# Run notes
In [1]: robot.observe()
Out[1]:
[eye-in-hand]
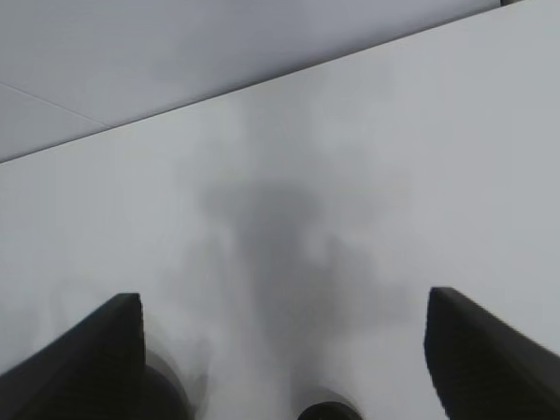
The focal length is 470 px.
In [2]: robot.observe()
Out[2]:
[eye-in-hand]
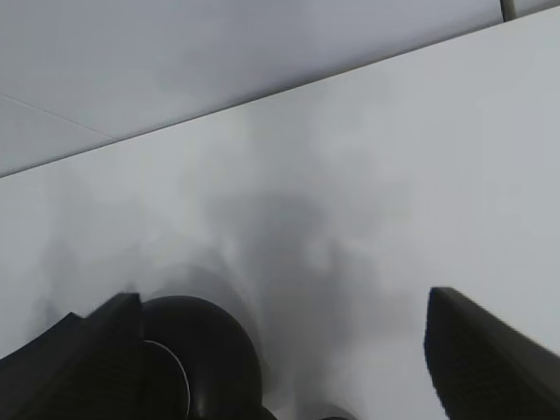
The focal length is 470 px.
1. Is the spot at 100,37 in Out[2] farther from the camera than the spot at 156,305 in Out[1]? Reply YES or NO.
NO
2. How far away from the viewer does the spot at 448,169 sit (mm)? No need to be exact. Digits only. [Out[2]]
366
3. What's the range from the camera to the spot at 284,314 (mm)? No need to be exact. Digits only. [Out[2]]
400
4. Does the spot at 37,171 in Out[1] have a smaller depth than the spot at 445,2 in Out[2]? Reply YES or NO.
NO
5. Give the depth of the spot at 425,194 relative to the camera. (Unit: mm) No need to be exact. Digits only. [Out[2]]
370
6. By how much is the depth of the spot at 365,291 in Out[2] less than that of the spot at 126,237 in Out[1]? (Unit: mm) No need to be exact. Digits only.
129
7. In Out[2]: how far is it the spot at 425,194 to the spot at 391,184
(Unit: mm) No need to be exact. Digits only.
28
